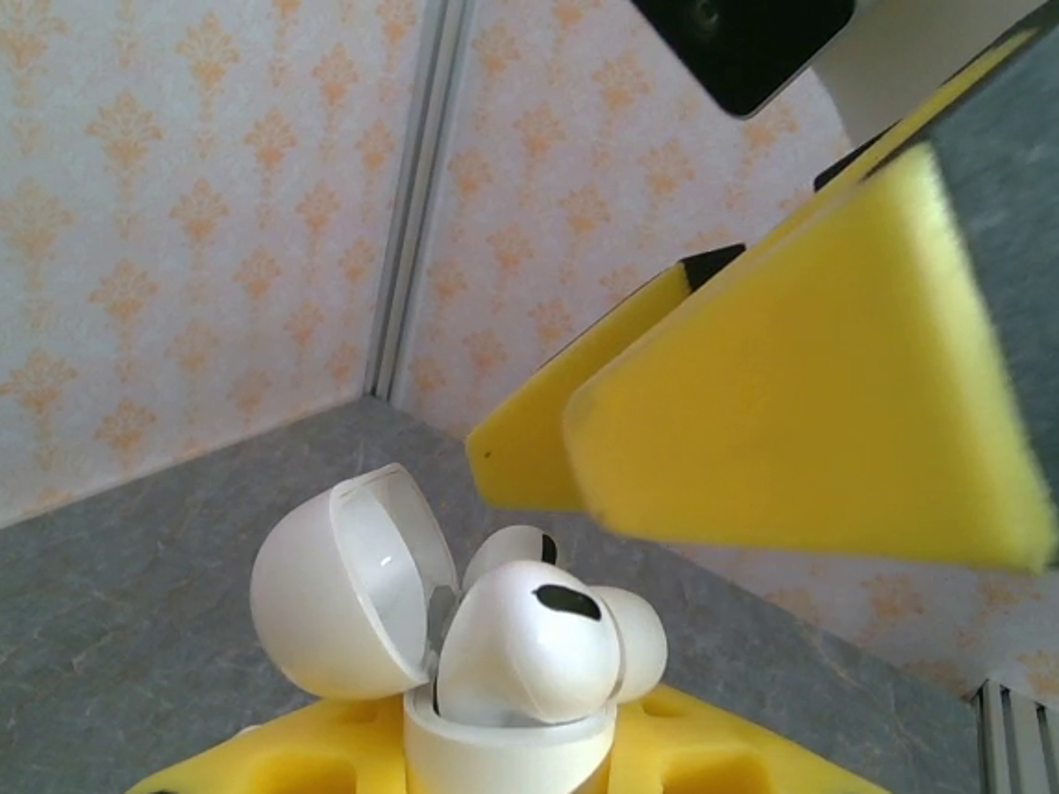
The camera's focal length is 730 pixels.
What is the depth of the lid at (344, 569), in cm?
7.6
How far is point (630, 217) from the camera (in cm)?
72.8
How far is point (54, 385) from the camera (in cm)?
56.9
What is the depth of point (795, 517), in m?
0.06
